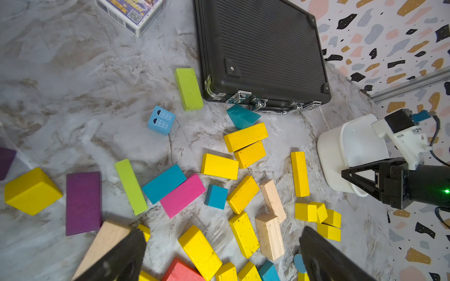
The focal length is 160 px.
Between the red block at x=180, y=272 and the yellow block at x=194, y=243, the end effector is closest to the yellow block.
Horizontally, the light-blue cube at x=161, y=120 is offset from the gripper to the left.
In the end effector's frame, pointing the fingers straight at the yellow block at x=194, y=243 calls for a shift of 3.6 centimetres left and 10.9 centimetres down.
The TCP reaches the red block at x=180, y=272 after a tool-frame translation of 5.4 centimetres left, 14.0 centimetres down and 5.0 centimetres forward.
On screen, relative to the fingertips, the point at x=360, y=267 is lower.
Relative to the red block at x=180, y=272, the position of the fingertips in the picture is higher.
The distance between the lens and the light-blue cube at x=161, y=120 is 21.5 centimetres.
